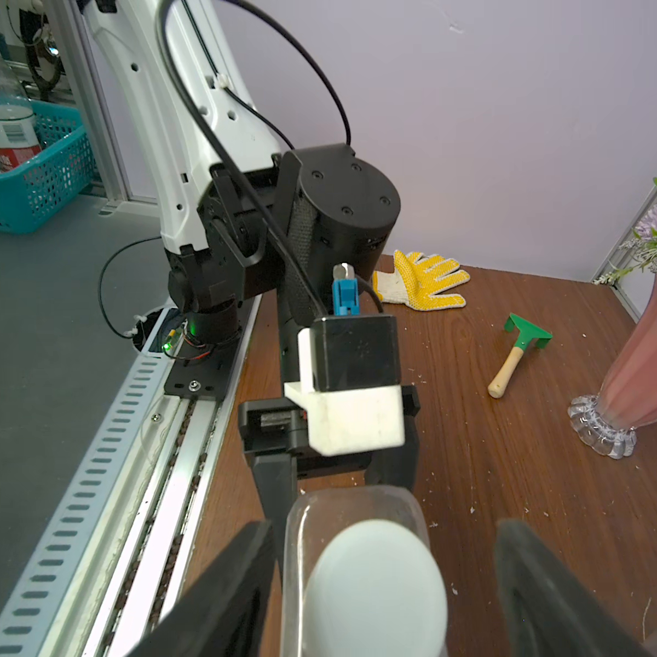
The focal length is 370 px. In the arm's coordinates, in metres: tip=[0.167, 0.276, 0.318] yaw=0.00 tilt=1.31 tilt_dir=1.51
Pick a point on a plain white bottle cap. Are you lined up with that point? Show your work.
Plain white bottle cap: pixel (375, 594)
Spot straight below the gripper: (372, 541)
Offset right in the image ≈ 0.000 m
Offset up in the image ≈ -0.011 m
Image right, in the arm's axes = (cos(yaw), sin(yaw)) = (cos(0.00), sin(0.00)) = (1.000, 0.000)
Image up, in the arm's axes = (-sin(yaw), cos(yaw)) = (0.000, 1.000)
Move = offset right × image right + offset up × image up = 0.000 × (1.000, 0.000) + (-0.011) × (0.000, 1.000) = (0.000, -0.011) m
Target = tip + move = (0.167, 0.276) + (0.000, -0.011) = (0.167, 0.265) m
Length of the move = √(0.000² + (-0.011)²) = 0.011 m
Lined up (within 0.02 m)? 0.011 < 0.02, so yes
